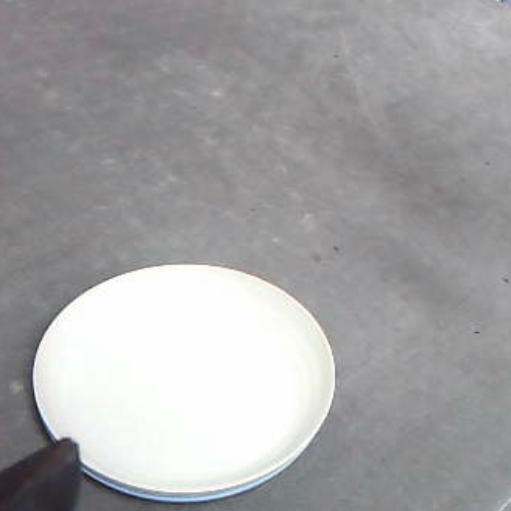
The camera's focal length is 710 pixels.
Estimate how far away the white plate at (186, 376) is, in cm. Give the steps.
Physical size ≈ 20.9 cm
Opposite edges: (35, 383), (334, 383)
Size in the image = 334 - 35 = 299 px
Distance = focal length * physical size / size in the image = 710 * 20.9 / 299 = 49.6 cm
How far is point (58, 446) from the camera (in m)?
0.118
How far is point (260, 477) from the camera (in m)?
0.467
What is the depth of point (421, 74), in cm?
90.4
